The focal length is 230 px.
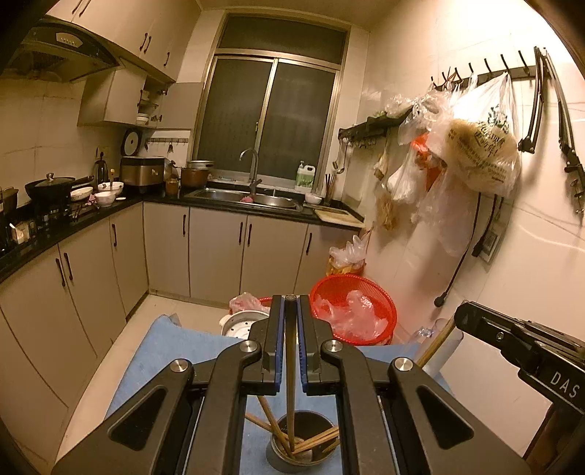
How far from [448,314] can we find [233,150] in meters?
1.870

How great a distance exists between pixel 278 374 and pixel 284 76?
82.62 inches

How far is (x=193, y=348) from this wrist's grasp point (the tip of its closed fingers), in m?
0.386

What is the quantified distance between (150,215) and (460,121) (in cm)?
160.7

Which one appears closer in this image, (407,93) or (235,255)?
(407,93)

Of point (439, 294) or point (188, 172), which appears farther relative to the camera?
point (188, 172)

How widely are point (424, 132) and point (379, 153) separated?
1.968ft

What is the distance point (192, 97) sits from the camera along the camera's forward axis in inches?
57.44

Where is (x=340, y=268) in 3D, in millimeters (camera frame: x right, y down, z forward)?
(271, 140, 1212)

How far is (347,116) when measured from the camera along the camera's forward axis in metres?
1.626

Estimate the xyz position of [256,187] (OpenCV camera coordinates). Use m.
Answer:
(-0.277, -0.452, 1.772)

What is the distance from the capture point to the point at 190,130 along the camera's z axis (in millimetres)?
1575

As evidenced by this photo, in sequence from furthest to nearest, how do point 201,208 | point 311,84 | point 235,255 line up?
1. point 311,84
2. point 235,255
3. point 201,208

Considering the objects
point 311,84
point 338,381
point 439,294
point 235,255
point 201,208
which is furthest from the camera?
point 311,84

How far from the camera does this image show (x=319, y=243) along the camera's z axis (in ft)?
4.626

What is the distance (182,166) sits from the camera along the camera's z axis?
1669 millimetres

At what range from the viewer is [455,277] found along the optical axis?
0.567 metres

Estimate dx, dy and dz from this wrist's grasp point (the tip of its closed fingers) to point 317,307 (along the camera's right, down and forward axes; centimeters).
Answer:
(9.0, 18.2, 60.2)

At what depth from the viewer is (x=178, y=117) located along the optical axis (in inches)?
59.48

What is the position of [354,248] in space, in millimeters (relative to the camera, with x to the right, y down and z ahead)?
(335, 29, 1160)

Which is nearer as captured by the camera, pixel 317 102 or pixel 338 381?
pixel 338 381

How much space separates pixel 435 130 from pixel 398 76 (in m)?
0.938

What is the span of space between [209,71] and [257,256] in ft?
5.443

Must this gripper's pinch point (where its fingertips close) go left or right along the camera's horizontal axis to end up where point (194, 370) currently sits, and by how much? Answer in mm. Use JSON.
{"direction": "left", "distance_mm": 36}

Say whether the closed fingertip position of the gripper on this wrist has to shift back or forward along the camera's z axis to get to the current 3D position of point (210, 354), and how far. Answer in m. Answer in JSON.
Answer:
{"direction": "forward", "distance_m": 0.267}

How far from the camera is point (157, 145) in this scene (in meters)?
1.574

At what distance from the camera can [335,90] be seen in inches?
62.94
